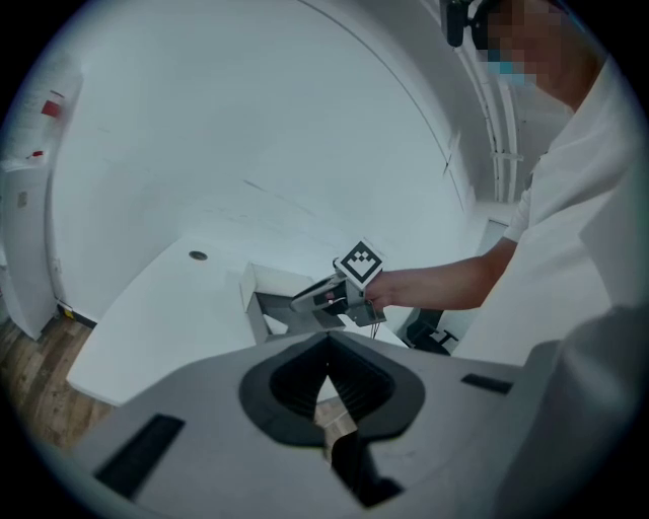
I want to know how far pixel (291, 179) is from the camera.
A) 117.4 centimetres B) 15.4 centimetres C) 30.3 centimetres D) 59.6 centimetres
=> D
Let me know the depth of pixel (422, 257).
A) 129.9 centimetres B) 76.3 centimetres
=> A
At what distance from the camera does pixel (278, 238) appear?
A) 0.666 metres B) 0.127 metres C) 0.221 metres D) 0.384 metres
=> A
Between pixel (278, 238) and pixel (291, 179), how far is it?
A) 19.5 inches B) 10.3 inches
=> B
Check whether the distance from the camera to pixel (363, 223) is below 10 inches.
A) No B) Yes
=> A
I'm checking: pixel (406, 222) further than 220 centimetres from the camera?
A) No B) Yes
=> A
